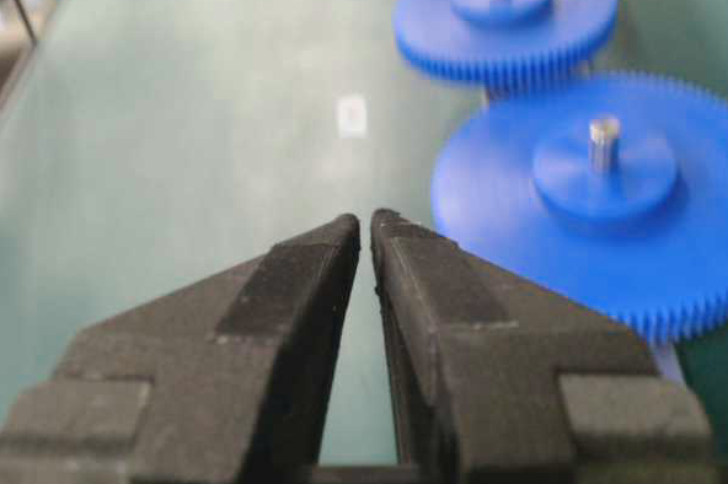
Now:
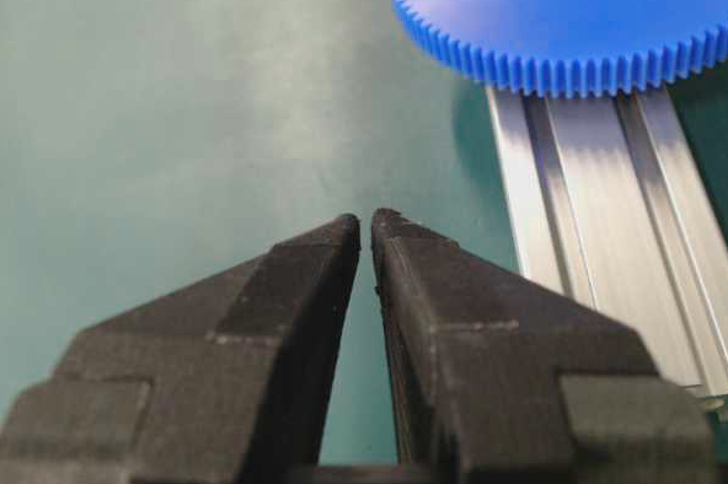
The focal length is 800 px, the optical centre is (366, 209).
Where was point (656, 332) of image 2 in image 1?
out of view
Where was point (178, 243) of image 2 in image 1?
hidden
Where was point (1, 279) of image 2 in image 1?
hidden
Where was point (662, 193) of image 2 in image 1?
hidden
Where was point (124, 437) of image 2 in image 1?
on the gripper
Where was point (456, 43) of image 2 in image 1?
hidden
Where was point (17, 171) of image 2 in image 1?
hidden
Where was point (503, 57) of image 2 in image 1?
hidden
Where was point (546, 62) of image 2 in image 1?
hidden
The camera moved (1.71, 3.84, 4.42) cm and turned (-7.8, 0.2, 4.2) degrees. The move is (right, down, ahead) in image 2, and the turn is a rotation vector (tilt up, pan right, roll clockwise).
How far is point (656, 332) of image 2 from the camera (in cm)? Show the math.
Match in image 1: out of view, so can't triangulate
Estimated depth ≈ 23.5 cm
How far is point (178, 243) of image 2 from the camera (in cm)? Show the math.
Match in image 1: hidden, so can't triangulate
Estimated depth ≈ 32.0 cm
